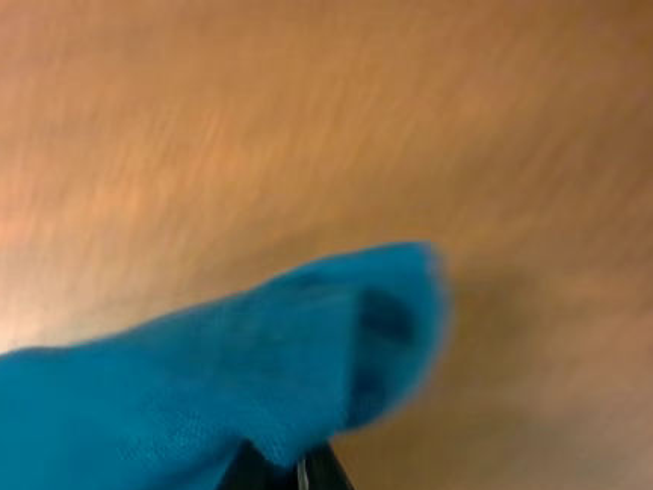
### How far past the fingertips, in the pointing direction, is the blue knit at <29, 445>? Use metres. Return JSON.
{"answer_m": 0.046}

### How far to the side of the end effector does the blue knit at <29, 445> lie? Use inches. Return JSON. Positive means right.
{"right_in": -3.2}

